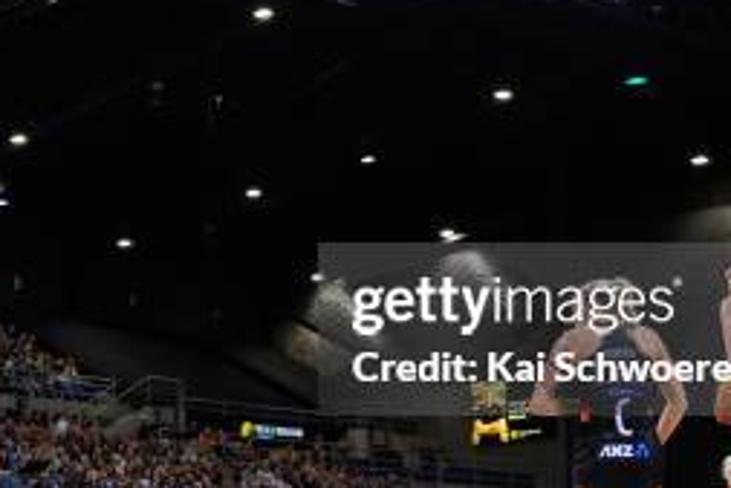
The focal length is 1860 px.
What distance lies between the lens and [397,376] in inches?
2000

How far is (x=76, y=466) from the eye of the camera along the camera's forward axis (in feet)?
114

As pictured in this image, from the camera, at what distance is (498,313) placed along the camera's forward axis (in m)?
46.9

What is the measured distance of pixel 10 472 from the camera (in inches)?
1294

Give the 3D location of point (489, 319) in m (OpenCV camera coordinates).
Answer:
(3.08, 1.87, 47.39)

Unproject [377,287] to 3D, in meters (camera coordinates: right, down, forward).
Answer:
(0.29, 1.13, 49.18)

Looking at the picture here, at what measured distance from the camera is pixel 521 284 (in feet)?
154

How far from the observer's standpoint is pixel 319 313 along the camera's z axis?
51.3 m

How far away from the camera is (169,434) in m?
41.4

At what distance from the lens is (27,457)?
3397cm

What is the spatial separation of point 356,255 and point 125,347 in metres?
6.62

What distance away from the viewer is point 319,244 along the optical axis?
1969 inches

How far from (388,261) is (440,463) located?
5582 millimetres

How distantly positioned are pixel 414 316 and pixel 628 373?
121 feet

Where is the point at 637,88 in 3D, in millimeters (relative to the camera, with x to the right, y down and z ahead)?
(5187, -3010, 36308)
